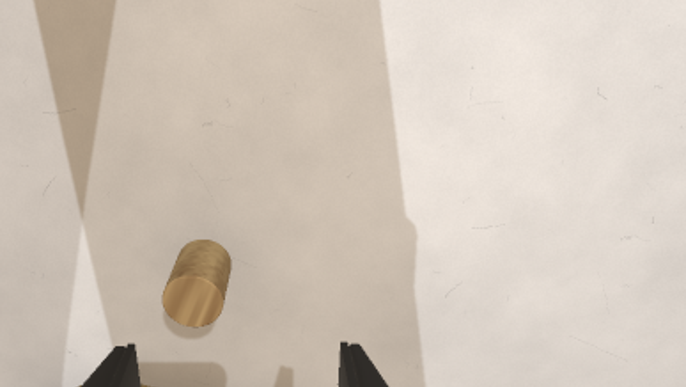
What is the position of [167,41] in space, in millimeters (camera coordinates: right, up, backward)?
(-61, 52, -170)

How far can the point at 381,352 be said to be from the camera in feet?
0.751

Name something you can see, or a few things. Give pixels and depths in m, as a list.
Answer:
- cylinder [197, 283]: 0.174 m

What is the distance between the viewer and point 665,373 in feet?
0.807

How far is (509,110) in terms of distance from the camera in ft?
0.629

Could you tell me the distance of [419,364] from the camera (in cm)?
23.3

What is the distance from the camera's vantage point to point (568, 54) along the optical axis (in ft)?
0.611

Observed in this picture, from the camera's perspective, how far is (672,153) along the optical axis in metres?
0.204

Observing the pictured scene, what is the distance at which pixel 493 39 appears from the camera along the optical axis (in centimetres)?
18.2

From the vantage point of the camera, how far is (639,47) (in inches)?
7.39

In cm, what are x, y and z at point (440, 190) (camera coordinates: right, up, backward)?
(3.6, 0.1, -20.1)

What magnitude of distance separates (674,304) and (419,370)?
108 mm
